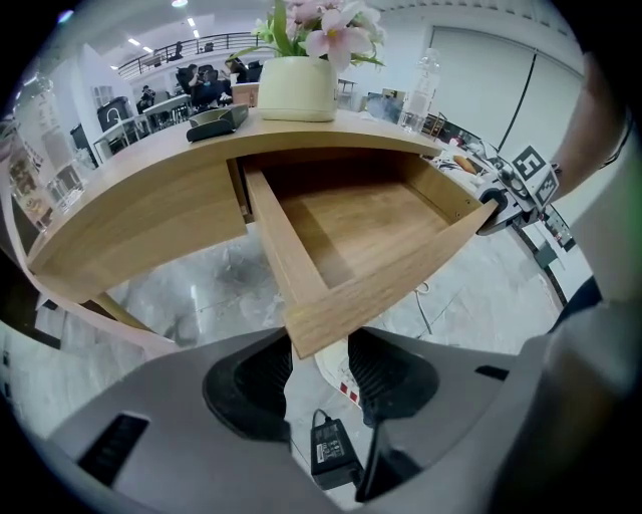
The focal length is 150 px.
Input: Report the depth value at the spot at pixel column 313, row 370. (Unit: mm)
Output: 365
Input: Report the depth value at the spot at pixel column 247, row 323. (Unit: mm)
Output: 419
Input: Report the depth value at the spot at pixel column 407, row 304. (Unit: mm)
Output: 508
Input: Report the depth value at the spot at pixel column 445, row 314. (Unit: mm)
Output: 489
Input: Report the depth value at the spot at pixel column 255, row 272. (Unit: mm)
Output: 524
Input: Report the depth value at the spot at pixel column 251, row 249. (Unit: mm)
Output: 581
